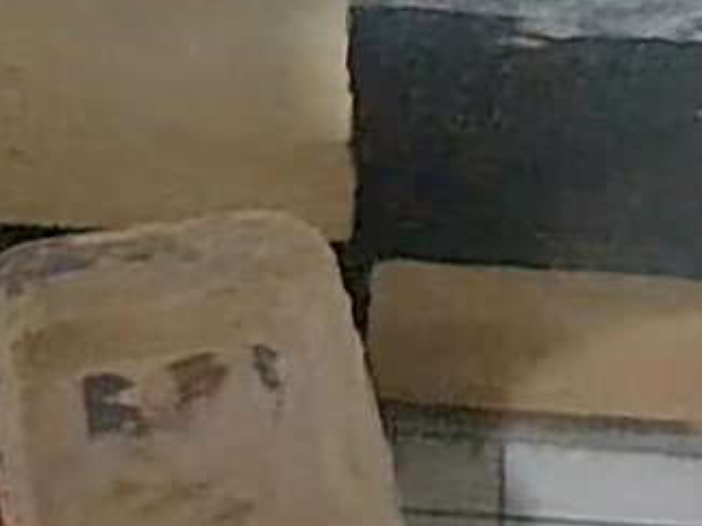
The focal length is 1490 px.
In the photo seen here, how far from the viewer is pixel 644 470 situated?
1.46 metres

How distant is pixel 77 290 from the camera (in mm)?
498

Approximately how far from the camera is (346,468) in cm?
48.2

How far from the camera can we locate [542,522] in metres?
1.43

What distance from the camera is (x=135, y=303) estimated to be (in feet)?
1.66

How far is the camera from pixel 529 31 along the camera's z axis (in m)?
0.72

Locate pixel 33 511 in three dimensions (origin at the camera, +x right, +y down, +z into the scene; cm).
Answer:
(-9.7, 7.6, 45.2)

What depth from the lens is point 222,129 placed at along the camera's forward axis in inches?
34.68

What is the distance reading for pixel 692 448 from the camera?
4.826 ft

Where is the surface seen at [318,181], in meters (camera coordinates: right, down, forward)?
(-0.020, -0.050, 0.912)

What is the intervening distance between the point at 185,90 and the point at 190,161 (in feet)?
0.23

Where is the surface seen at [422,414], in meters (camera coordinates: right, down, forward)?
(0.072, 0.151, 1.480)

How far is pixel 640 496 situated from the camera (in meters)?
1.45
